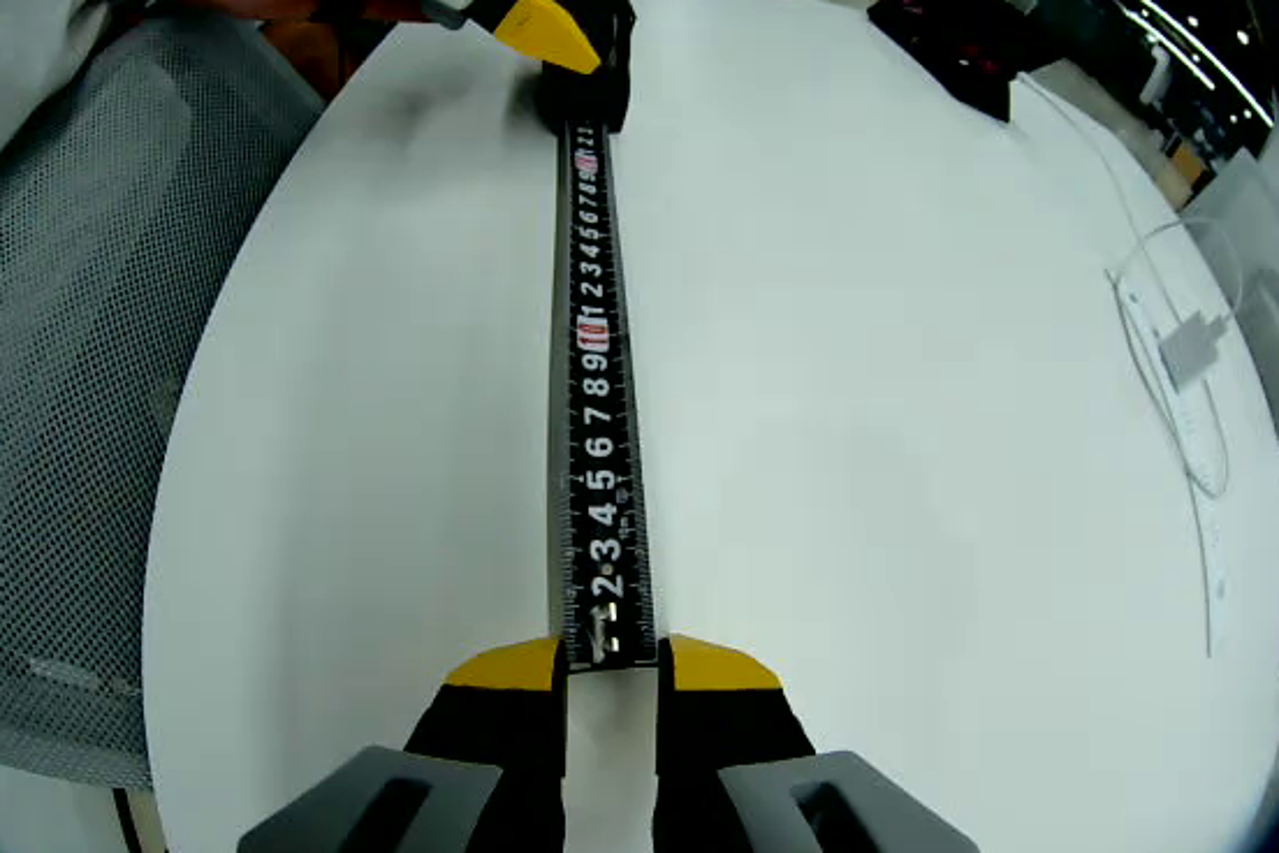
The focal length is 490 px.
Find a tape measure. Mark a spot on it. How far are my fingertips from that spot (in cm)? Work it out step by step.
Where the fingertips would meet: pixel (628, 620), depth ≈ 12.5 cm
Tape measure: pixel (603, 582), depth ≈ 12.0 cm
Forward = object depth − fingertip depth = 12.0 − 12.5 = -0.5 cm
Right of the fingertips ≈ -0.7 cm
Down from the fingertips ≈ -1.4 cm
Distance = √(forward² + right² + down²) = √((-0.5)² + (-0.7)² + (-1.4)²) = 1.6 cm
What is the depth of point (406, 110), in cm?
25.4
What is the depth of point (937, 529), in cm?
14.6
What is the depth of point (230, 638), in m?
0.119
